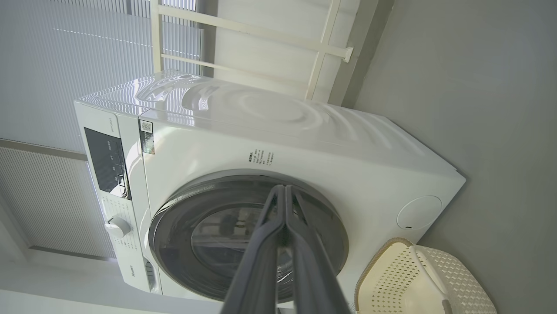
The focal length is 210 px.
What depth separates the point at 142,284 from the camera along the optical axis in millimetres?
601

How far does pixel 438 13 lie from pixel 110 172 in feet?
3.03

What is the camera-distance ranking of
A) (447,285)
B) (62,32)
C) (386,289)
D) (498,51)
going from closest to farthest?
(447,285), (498,51), (386,289), (62,32)

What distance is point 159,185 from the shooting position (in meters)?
0.42

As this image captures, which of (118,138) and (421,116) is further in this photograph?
(421,116)

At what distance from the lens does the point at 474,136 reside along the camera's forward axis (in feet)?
1.47

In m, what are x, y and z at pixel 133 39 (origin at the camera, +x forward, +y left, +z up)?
(1.064, 0.741, 0.596)

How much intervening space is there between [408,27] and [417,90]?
25.8 cm

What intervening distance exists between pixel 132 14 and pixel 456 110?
138.1 centimetres

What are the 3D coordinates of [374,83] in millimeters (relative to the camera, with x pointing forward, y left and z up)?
(931, -420, 319)

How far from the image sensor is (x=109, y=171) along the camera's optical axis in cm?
41.4

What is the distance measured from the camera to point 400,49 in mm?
760

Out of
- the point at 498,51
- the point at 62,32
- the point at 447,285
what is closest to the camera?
the point at 447,285

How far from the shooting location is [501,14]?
411mm

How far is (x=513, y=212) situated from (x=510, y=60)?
28.9 cm

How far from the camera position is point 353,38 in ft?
3.22

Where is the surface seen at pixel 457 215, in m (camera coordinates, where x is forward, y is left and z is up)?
(0.464, -0.401, -0.133)

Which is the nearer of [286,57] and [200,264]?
[200,264]

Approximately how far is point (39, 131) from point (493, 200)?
213.3cm

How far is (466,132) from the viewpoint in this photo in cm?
47.0

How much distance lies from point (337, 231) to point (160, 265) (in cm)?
41.8

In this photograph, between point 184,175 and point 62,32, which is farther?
point 62,32

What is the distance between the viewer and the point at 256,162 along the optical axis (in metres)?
0.40
